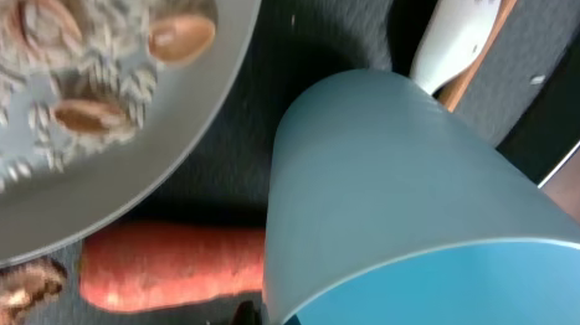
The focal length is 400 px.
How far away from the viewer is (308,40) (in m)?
0.134

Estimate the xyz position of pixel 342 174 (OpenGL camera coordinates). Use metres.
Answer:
(0.011, -0.003, -0.089)

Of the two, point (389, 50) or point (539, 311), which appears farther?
point (389, 50)

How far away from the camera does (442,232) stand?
67 mm

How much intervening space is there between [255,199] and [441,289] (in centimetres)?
7.8

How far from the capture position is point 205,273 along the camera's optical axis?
14.2 cm

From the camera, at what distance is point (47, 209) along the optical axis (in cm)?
12.2

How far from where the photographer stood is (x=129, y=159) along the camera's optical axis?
0.123m

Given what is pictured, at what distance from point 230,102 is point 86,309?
11.7 centimetres

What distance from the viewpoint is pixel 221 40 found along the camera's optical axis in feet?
0.353

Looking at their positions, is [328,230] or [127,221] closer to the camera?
[328,230]

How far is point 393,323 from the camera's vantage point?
0.123 metres

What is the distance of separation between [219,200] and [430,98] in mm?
86

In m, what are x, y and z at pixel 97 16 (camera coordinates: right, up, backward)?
(-0.049, 0.037, -0.101)

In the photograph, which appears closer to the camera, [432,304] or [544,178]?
[432,304]

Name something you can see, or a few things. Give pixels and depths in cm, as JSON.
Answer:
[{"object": "orange carrot", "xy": [169, 264], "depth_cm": 13.5}, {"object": "small light-blue cup", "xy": [416, 204], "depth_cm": 7.4}]

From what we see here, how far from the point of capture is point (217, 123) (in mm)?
140
